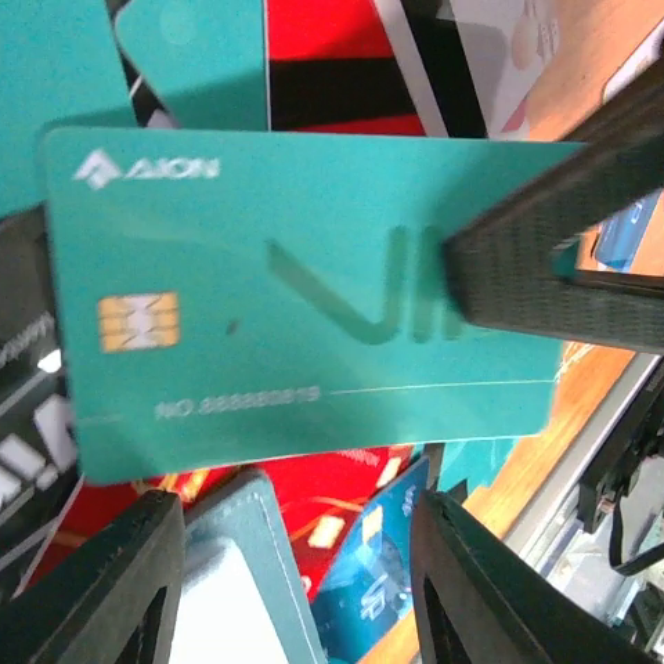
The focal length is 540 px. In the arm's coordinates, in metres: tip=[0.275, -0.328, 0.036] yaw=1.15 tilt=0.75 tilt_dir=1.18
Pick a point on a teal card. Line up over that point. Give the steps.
Teal card: at (256, 311)
Where the gripper would land: (227, 464)
Offset right in the image ~ -0.003 m
Offset up in the image ~ 0.039 m
Image right, in the arm's axes = (cos(yaw), sin(yaw)) = (cos(1.15), sin(1.15)) = (0.408, 0.913)
Image up, in the arm's axes = (-sin(yaw), cos(yaw)) = (-0.913, 0.408)
Move = offset right * image right + offset up * image up = -0.003 * (0.408, 0.913) + 0.039 * (-0.913, 0.408) = (-0.037, 0.013) m
Target = tip + move = (0.275, -0.328) + (-0.037, 0.013) = (0.238, -0.315) m
Distance to move = sqrt((-0.037)**2 + 0.013**2) = 0.039 m
Lined up before moving (within 0.02 m)? 0.039 >= 0.02, so no
